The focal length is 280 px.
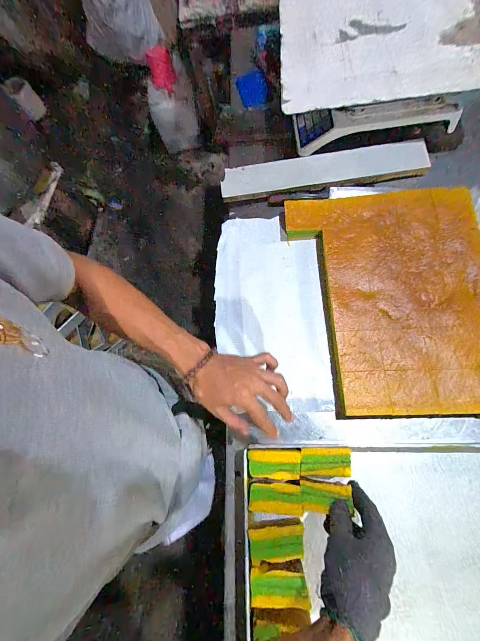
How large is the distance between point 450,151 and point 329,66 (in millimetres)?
334

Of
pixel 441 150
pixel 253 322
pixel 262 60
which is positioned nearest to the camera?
pixel 253 322

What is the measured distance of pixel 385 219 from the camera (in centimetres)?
57.2

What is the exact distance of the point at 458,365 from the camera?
1.497 ft

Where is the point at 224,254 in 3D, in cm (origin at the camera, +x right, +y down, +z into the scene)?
(-3.4, -14.7, 62.6)

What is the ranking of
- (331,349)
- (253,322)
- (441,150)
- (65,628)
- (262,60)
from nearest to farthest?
(65,628) < (331,349) < (253,322) < (441,150) < (262,60)

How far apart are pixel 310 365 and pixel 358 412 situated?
118 mm

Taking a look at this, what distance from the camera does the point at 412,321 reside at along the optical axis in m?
0.492

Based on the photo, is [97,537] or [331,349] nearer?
[97,537]

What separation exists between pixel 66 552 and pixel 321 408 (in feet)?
1.288

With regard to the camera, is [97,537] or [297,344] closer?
[97,537]

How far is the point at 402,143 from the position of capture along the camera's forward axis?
24.26 inches

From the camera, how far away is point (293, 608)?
0.363m

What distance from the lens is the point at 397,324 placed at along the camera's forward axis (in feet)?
1.625

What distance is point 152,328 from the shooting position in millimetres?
385

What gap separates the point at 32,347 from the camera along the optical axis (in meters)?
0.209

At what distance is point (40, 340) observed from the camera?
8.66 inches

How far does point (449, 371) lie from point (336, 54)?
0.703 m

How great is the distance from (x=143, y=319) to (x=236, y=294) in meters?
0.257

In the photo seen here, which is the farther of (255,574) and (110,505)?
(255,574)

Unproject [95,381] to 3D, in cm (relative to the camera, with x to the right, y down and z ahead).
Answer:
(-13.6, 5.7, 26.5)

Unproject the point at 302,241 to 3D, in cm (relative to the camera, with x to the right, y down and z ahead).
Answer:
(13.5, -17.1, 60.2)

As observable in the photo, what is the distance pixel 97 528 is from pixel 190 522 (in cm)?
35.7
